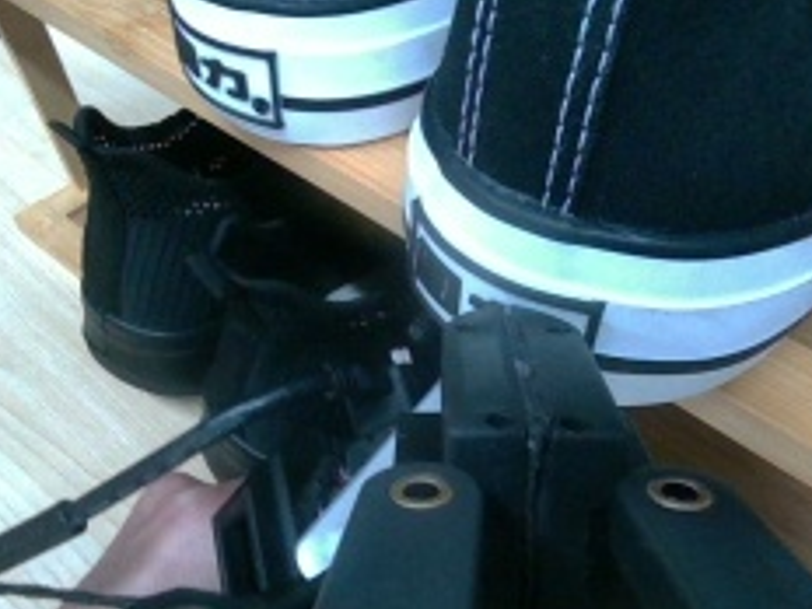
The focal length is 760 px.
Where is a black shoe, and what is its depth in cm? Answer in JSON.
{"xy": [166, 169], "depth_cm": 27.2}
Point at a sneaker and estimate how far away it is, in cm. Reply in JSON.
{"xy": [715, 82], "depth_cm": 10.9}
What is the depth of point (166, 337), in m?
0.311
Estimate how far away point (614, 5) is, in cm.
10.7
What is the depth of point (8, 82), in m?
0.499
